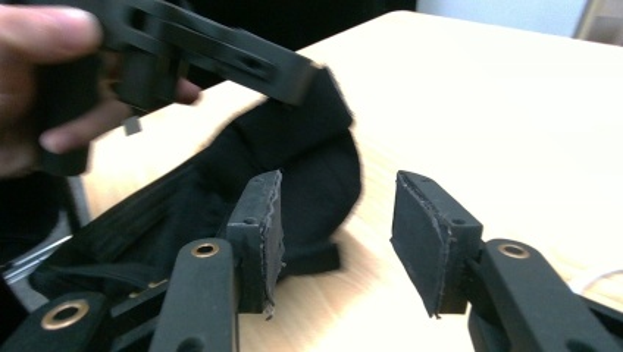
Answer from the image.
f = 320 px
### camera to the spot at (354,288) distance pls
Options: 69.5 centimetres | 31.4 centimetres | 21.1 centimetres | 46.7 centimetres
21.1 centimetres

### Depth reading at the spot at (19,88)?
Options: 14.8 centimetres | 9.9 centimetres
14.8 centimetres

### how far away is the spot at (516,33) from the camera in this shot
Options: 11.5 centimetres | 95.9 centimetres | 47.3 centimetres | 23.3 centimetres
47.3 centimetres

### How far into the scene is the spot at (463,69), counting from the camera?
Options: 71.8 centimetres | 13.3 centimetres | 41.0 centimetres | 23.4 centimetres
41.0 centimetres

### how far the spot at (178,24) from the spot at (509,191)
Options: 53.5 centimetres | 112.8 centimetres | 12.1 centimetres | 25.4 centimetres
25.4 centimetres

